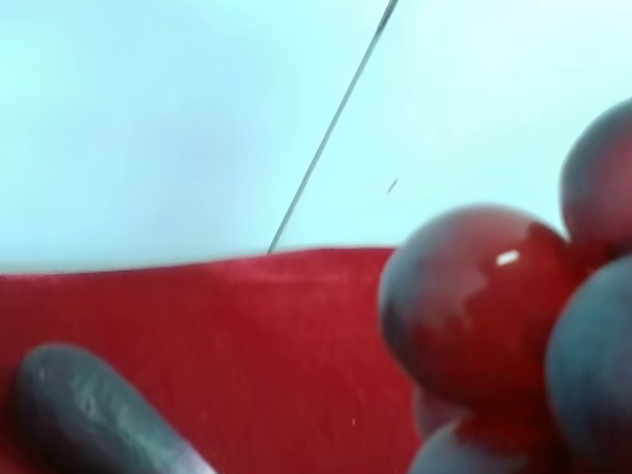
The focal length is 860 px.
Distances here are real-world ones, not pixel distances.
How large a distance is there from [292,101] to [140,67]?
0.342 feet

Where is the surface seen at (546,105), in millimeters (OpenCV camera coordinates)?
(167, -96, 642)

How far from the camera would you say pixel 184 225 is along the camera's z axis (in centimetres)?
54.5

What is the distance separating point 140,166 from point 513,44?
0.837ft

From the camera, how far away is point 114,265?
1.668 feet

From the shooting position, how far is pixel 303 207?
0.591 metres

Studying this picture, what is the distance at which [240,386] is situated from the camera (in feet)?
1.540

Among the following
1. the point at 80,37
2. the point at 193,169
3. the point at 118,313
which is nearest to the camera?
the point at 80,37

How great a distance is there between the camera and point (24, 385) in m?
0.376

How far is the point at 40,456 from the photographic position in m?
0.384

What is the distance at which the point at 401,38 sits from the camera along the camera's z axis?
52.1 centimetres

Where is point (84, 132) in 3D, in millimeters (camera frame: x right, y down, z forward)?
(-124, -56, 460)

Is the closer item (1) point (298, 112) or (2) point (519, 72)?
(1) point (298, 112)

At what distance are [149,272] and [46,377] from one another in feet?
0.466

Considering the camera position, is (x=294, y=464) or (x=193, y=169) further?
(x=193, y=169)

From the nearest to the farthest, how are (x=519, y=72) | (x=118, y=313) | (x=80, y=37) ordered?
(x=80, y=37), (x=118, y=313), (x=519, y=72)

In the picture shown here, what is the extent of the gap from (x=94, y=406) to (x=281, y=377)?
143mm

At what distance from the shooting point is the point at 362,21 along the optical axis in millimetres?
494

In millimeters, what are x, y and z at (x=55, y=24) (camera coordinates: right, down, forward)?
(-122, -100, 404)

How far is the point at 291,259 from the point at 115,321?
150mm

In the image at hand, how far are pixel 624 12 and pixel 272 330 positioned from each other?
32.4 centimetres

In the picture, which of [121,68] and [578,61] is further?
[578,61]

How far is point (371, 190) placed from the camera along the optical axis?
0.616 m
